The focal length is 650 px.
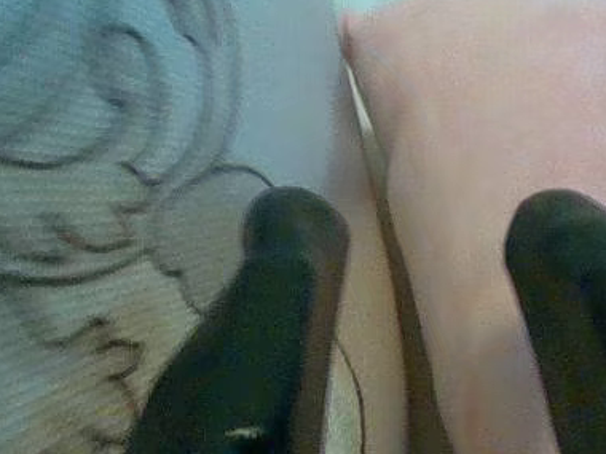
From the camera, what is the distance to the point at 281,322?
0.234 ft

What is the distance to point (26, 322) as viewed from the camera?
0.090 meters

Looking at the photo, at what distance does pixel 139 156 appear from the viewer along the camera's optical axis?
0.360ft

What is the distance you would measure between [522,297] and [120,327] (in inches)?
2.37

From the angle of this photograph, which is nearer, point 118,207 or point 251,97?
point 118,207

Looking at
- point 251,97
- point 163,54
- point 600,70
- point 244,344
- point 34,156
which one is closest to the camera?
point 244,344

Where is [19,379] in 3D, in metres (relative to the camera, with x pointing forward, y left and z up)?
(0.089, 0.035, -0.019)

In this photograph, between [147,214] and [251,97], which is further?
[251,97]

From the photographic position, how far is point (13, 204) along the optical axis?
0.289ft

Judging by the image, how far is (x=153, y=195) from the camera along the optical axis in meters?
0.112

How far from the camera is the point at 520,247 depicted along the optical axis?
0.317 ft

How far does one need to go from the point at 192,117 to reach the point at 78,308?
43 millimetres

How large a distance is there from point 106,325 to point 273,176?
6.5 centimetres

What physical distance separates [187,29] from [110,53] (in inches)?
1.06

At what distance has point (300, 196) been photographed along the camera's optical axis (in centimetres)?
10.3

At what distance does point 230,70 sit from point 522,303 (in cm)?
8.1

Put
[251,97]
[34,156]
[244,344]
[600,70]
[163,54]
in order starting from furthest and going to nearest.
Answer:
[600,70] > [251,97] > [163,54] > [34,156] > [244,344]

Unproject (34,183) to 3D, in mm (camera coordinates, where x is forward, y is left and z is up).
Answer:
(91, 35, 6)

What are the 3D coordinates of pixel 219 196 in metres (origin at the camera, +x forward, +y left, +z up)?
(0.129, 0.016, 0.006)

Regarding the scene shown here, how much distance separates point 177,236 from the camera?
0.383 ft

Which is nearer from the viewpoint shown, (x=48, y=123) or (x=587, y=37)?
(x=48, y=123)

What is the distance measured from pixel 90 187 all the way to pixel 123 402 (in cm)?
3.2

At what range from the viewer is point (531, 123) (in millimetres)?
182
